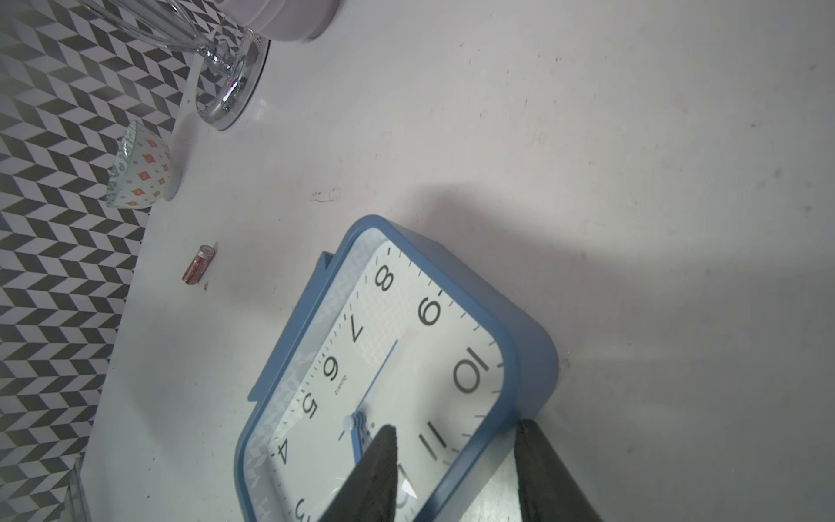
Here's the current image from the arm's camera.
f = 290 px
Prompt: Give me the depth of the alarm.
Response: Approximately 125mm.

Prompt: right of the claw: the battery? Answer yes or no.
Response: No.

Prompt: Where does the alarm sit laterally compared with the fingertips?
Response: Left: 9mm.

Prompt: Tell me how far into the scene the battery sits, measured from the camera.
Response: Approximately 298mm.

